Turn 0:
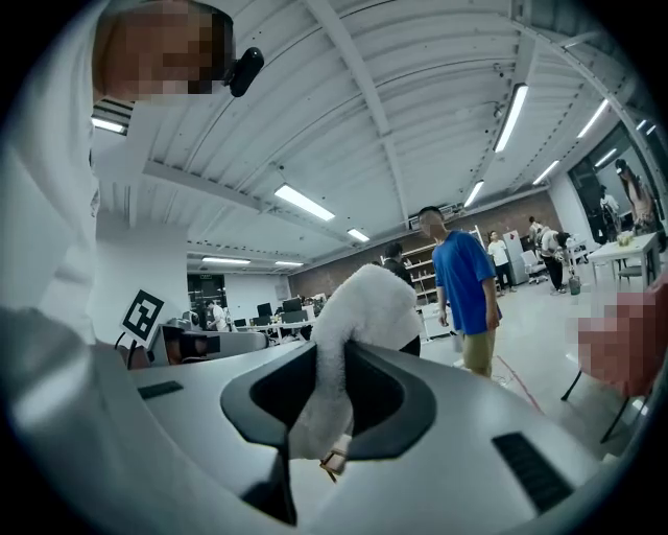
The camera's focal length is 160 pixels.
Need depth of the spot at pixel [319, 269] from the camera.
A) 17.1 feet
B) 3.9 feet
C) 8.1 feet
A) 17.1 feet
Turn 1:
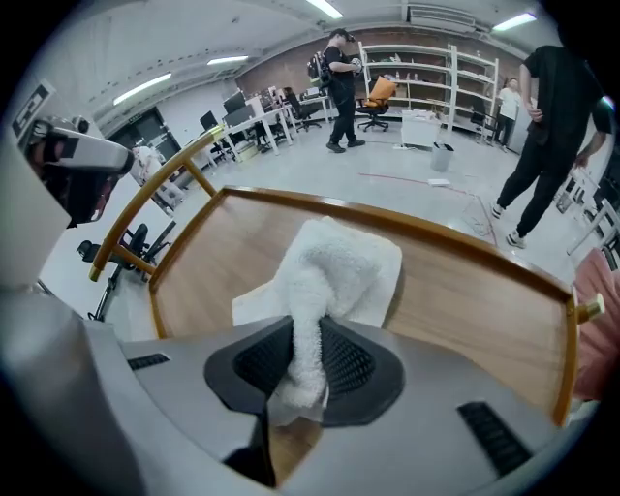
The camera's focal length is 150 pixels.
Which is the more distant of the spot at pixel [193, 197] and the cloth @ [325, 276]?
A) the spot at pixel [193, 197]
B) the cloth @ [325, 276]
A) the spot at pixel [193, 197]
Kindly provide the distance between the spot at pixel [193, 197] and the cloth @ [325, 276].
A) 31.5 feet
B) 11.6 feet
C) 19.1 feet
B) 11.6 feet
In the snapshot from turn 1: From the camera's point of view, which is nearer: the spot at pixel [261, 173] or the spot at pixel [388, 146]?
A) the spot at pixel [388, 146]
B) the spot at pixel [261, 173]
A) the spot at pixel [388, 146]
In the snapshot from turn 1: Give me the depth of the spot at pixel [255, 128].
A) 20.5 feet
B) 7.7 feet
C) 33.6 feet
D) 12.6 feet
B) 7.7 feet
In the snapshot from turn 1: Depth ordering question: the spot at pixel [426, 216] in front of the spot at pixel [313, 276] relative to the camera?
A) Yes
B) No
B) No
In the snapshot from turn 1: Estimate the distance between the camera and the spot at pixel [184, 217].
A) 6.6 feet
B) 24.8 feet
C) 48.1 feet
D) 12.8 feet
A) 6.6 feet
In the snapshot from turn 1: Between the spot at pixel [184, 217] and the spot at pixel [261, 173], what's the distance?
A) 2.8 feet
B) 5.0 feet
B) 5.0 feet
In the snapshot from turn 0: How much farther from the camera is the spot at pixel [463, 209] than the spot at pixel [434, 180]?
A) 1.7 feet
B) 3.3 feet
B) 3.3 feet
